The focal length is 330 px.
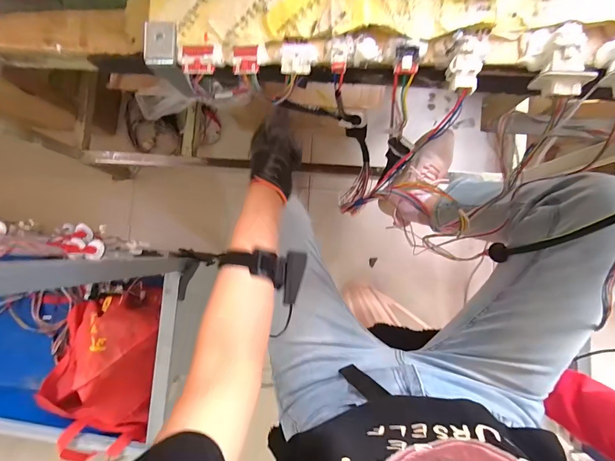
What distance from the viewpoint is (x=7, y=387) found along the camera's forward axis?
45.27 inches

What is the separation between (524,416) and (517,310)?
140mm

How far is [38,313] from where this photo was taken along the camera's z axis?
102.1 cm

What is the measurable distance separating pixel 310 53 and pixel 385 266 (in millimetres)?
855

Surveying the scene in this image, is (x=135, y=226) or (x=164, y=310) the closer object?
(x=164, y=310)

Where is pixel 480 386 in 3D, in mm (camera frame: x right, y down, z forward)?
(240, 217, 458)

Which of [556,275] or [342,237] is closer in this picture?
[556,275]

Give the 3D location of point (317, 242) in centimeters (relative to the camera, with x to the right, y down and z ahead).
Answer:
(3.7, 4.1, 117.5)

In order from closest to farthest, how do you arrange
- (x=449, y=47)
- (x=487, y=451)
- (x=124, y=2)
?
(x=487, y=451), (x=449, y=47), (x=124, y=2)

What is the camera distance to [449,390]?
1.432 ft

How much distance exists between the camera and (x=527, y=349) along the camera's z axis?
0.45 meters

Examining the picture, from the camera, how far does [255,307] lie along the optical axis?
0.37 meters

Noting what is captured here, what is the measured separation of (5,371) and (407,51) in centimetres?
153.3

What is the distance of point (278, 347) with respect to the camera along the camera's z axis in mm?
551

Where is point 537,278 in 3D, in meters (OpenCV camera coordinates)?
(0.312, 0.065, 0.446)

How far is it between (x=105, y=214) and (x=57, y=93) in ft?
1.25

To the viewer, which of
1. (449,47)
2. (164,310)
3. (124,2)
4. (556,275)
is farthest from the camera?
(164,310)

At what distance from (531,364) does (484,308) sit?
0.09 metres

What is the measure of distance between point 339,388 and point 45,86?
3.359 feet

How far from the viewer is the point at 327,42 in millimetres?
312

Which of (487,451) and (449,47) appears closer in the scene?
(487,451)

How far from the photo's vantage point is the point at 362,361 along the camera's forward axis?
1.631 feet

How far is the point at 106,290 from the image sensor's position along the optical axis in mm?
996
